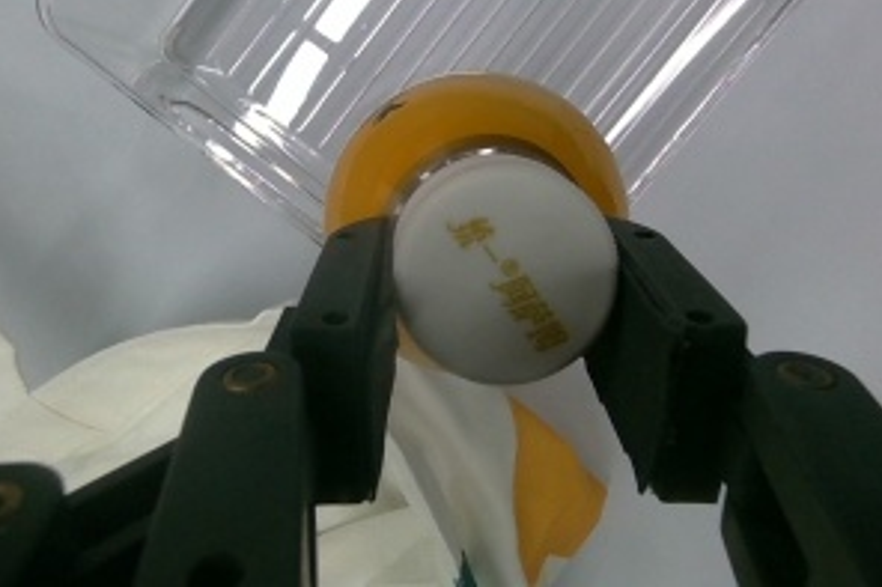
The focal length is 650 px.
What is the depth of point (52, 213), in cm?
24.9
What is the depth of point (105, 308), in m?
0.255
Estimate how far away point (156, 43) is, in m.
0.239
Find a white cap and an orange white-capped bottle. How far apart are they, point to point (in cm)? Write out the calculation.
White cap: at (505, 251), depth ~ 8.8 cm
Orange white-capped bottle: at (475, 278), depth ~ 8.9 cm
Offset in the image plane ~ 0.5 cm
Depth offset = 8.9 - 8.8 = 0.1 cm
Straight-line distance = sqrt(offset in the image plane**2 + depth offset**2) = sqrt(0.5**2 + 0.1**2) = 0.5 cm
